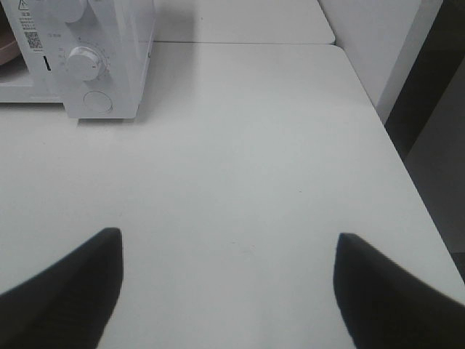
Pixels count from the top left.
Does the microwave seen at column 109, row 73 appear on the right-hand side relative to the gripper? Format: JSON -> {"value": false}
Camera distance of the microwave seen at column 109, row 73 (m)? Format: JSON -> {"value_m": 0.45}
